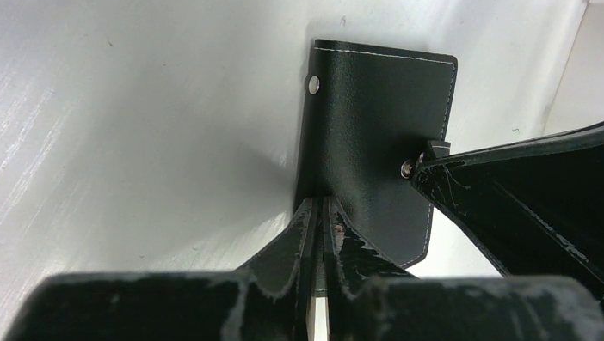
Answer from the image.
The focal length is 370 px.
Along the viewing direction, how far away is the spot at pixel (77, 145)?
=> 108 mm.
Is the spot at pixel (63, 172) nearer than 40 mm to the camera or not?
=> No.
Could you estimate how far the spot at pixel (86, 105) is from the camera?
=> 106 mm.
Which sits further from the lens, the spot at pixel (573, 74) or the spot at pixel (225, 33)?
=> The spot at pixel (573, 74).
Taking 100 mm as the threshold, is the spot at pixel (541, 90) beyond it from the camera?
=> Yes.
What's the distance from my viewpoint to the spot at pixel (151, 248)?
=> 129 mm.
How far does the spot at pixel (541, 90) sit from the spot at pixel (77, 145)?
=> 274 mm.
